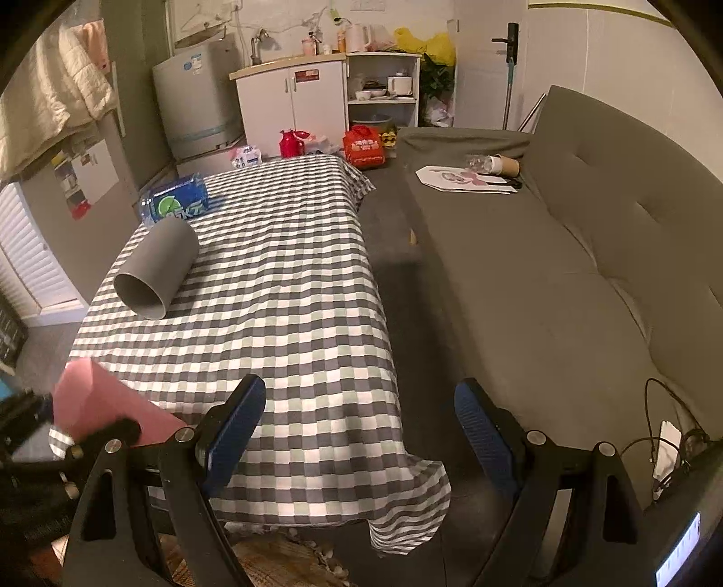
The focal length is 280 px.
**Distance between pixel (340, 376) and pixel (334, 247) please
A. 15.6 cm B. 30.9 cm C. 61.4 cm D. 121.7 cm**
A. 15.6 cm

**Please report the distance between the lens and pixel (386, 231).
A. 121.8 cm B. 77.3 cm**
A. 121.8 cm

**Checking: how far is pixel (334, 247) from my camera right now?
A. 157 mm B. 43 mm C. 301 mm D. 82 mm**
C. 301 mm

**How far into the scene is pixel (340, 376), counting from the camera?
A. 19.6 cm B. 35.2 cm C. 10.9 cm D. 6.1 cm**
A. 19.6 cm

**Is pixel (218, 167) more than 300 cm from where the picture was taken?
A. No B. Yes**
A. No

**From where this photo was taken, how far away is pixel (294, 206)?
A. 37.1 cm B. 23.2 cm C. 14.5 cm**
A. 37.1 cm

